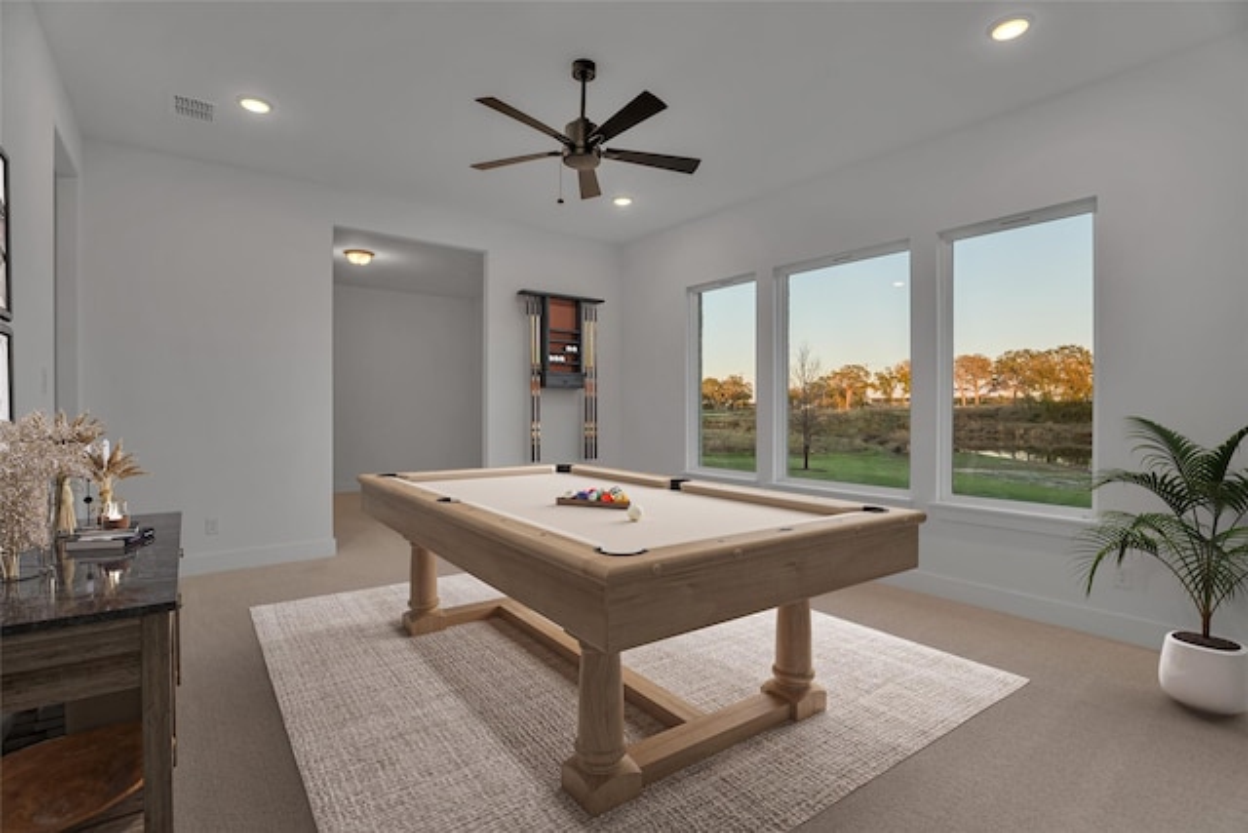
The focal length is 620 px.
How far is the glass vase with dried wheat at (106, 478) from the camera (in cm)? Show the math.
Opposite edges: (106, 438), (119, 519)
Physical span ≈ 26.9 cm
Span in pixels = √((119 - 106)² + (519 - 438)²) = 82 px
Depth = focal length · physical span / span in pixels = 620 · 26.9 / 82 = 203.4 cm
